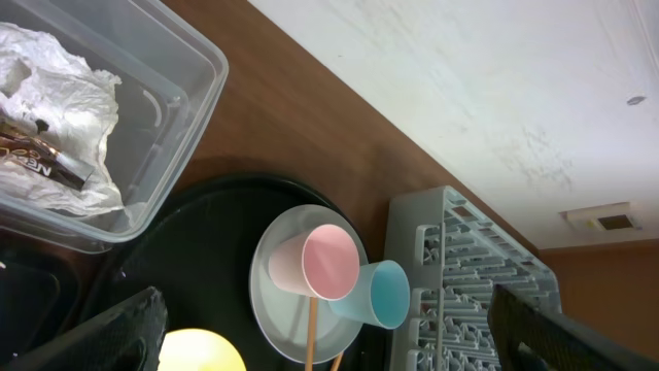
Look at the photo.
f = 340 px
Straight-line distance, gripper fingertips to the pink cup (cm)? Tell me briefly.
The pink cup sits 25.2 cm from the gripper's fingertips.

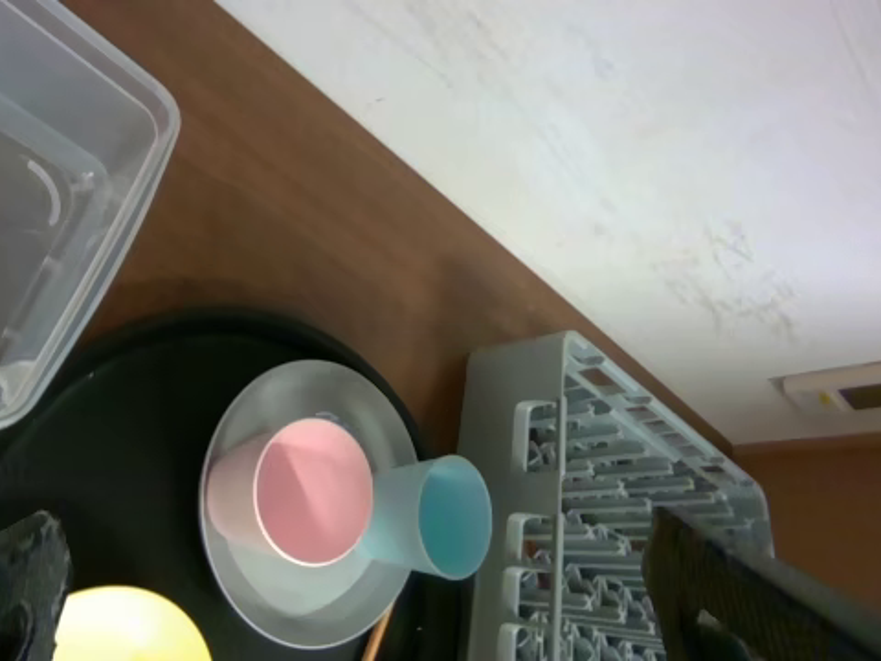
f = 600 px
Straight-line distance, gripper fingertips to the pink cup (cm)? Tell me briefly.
The pink cup sits 24.6 cm from the gripper's fingertips.

